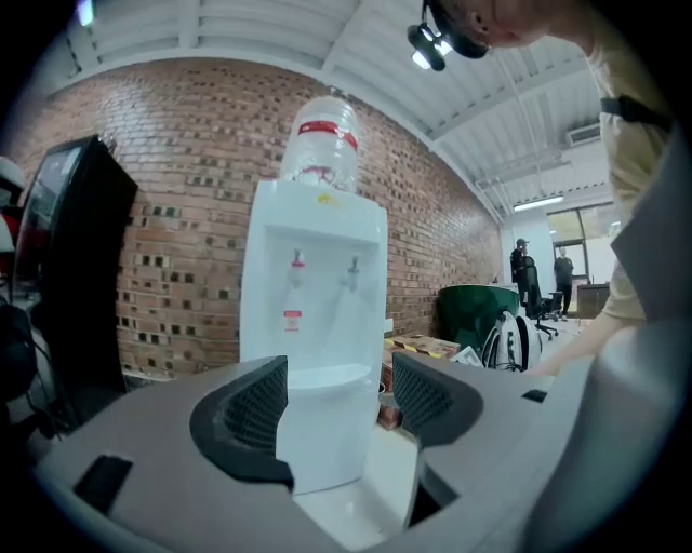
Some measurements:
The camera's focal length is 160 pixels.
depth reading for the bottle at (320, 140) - 37.6 cm.
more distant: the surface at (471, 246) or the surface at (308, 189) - The surface at (471, 246).
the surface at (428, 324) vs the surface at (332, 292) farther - The surface at (428, 324).
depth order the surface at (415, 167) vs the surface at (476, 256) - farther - The surface at (476, 256).
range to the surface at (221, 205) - 64.0 cm.
